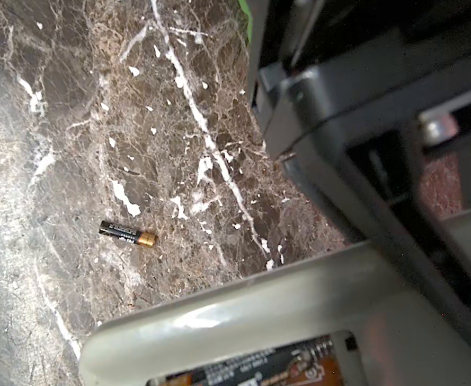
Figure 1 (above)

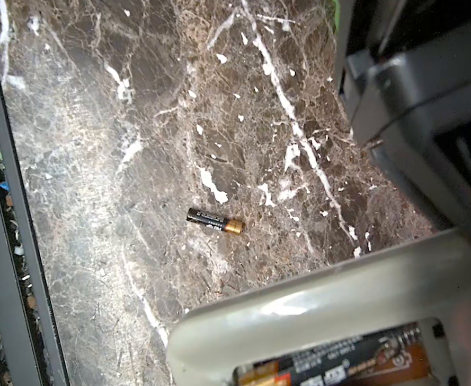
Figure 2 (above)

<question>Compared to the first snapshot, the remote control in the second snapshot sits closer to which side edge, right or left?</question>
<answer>Right.</answer>
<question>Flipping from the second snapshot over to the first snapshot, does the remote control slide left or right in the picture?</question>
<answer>Left.</answer>
